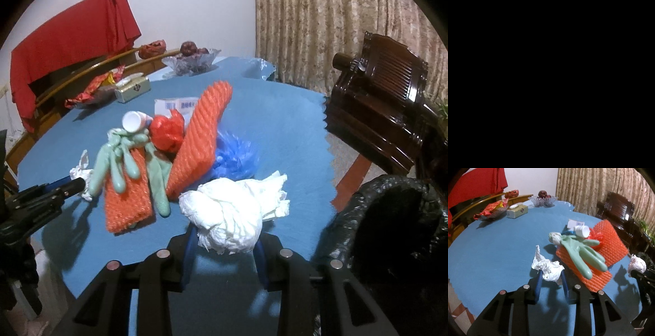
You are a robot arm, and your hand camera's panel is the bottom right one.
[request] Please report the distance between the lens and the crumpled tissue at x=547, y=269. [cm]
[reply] 12.8 cm
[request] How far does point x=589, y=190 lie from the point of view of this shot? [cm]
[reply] 142.3 cm
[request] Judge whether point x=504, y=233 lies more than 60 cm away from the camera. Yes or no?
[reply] no
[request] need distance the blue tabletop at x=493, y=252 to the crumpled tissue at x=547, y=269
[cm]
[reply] 20.8 cm
